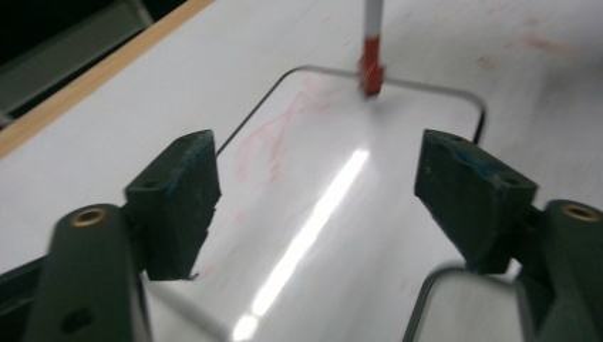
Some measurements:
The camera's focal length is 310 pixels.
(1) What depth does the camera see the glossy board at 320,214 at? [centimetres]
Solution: It's 18.0 centimetres away.
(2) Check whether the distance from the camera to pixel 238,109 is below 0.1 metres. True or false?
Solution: False.
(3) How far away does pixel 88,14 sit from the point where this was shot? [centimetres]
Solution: Looks like 136.0 centimetres.
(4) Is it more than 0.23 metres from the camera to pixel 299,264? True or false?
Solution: False.
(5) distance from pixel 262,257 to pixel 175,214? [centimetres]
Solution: About 10.2 centimetres.
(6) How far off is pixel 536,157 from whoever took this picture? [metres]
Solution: Somewhere near 0.178 metres.
